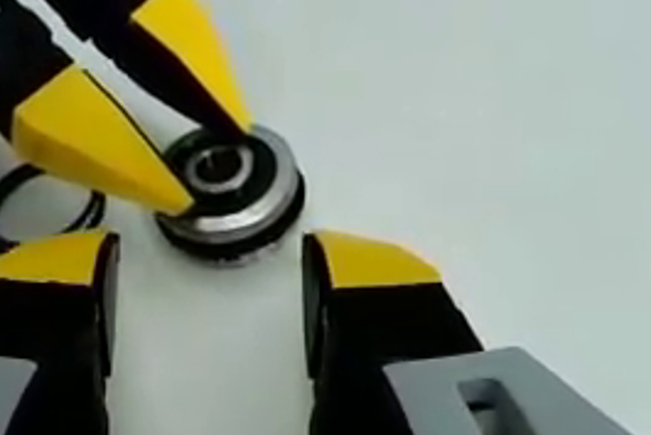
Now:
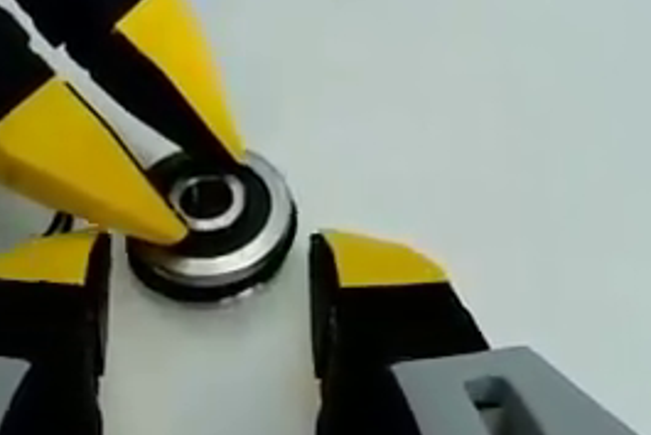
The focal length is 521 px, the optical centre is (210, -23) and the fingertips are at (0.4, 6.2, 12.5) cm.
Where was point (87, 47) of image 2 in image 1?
[108, 38]
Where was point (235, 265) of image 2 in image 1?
[245, 220]
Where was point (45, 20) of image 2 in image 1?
[71, 17]
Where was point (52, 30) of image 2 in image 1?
[78, 25]
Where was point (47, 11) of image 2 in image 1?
[72, 8]
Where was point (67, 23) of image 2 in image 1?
[90, 18]
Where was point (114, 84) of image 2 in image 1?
[133, 68]
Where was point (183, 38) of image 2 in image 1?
[193, 26]
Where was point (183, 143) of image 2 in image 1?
[196, 118]
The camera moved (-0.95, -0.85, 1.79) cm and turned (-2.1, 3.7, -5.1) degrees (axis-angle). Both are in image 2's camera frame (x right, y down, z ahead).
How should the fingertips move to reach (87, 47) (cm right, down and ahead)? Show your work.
In image 1: (108, 38)
Lens distortion: small
With the camera's turn undone = (108, 38) rotated by (2.1, -3.7, 5.1) degrees = (69, 9)
Disparity in y = 9 - 47 = -38 px
Pixels from centre = 9 - (-23) = 32 px
Depth = (focal length * move down - pixels from centre * move ahead) / disparity = (521 * (-0.85) - 32 * 1.79) / (-38) = (-442.85 - 57.28) / (-38) = -500.13 / (-38) = 13.2 cm
Right of the camera = (x - centre x) * depth / focal length = (87 - 210) * 13.2 / 521 = -3.1 cm
Down from the camera = (y - centre y) * depth / focal length = (47 - (-23)) * 13.2 / 521 = 1.8 cm
Offset = (right, down, depth) - fingertips = (-3.1, 1.8, 13.2) - (0.4, 6.2, 12.5) = (-3.5, -4.4, 0.7) cm
Between the fingers? no
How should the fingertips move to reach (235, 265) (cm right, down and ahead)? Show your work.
In image 1: (245, 220)
Lens distortion: too large to triangulate
Depth by eye ≈ 10.7 cm
Right of the camera ≈ 0.6 cm
Down from the camera ≈ 6.6 cm
Offset = (right, down, depth) - fingertips = (0.6, 6.6, 10.7) - (0.4, 6.2, 12.5) = (0.2, 0.4, -1.8) cm
Between the fingers? yes
